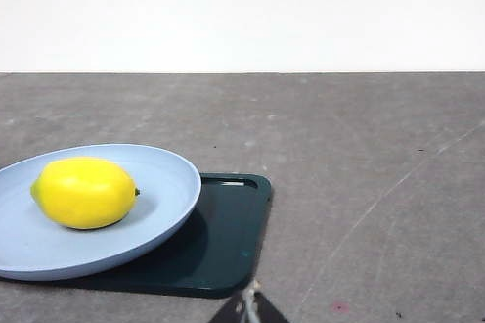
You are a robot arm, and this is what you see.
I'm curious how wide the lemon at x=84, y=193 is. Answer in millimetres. 56
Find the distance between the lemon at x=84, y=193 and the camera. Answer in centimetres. 33.1
